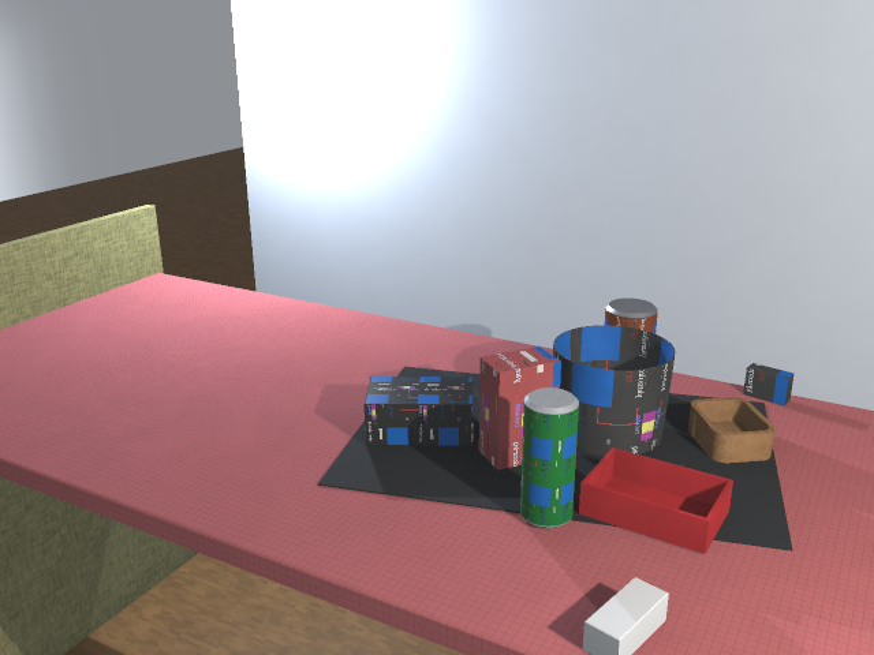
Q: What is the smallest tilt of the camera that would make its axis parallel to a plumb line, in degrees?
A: 69 degrees.
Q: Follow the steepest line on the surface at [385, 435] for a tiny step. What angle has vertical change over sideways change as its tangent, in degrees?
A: 90 degrees.
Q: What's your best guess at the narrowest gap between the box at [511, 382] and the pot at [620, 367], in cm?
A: 2.0 centimetres.
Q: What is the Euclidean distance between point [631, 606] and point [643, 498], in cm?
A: 20.9 centimetres.
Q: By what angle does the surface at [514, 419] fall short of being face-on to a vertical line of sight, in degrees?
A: 90 degrees.
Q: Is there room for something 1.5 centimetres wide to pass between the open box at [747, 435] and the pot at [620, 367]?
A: Yes.
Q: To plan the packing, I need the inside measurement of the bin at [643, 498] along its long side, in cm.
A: 12.2 centimetres.
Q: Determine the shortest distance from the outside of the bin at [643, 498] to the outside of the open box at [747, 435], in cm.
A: 9.5 centimetres.
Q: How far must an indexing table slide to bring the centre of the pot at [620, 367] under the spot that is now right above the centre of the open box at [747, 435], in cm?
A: 14.1 centimetres.
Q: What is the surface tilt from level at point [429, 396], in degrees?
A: 0 degrees.
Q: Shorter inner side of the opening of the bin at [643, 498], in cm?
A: 7.8 centimetres.
